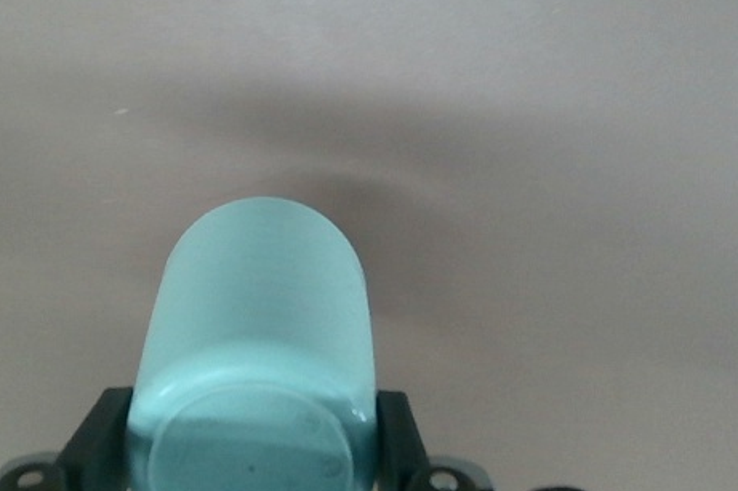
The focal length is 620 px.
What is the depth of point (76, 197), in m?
0.387
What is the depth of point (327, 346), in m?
0.136
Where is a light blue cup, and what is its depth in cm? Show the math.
Position in the image: (252, 413)
Edges: (136, 383), (373, 383)
Span in pixels = 373 - 136 = 237 px
Real span ≈ 5.2 cm
Depth = focal length × real span / span in pixels = 620 × 5.2 / 237 = 13.6 cm
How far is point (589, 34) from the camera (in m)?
0.342
